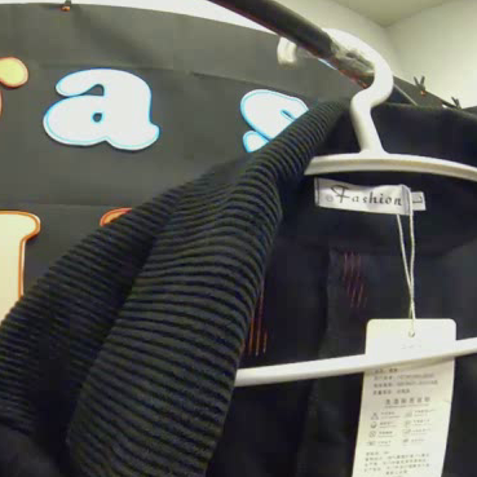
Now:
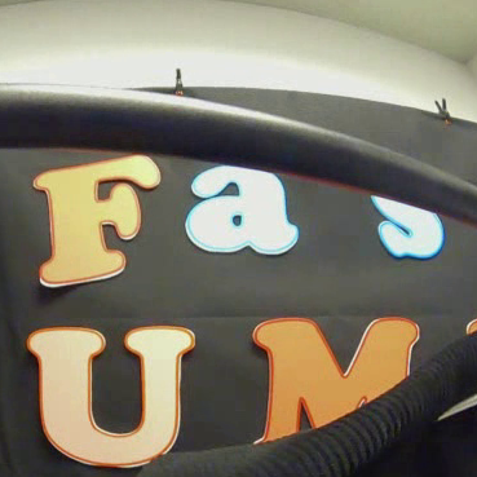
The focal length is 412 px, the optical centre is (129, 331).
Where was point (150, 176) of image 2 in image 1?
[17, 76]
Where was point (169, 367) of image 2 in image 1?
[13, 252]
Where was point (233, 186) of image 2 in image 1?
[99, 88]
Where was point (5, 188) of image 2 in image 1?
out of view
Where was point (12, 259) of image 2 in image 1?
out of view
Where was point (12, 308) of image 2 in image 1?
out of view
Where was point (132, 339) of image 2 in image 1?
out of view
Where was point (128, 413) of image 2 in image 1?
out of view
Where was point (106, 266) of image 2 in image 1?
out of view
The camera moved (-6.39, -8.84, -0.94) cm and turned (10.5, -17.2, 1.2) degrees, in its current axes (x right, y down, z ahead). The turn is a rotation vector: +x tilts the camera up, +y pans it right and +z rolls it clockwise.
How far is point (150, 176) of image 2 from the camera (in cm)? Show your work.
In image 1: (17, 76)
Lens distortion: too large to triangulate
Depth ≈ 82.9 cm
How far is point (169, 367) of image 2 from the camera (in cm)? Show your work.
In image 1: (13, 252)
Lens distortion: too large to triangulate
Depth ≈ 72.4 cm
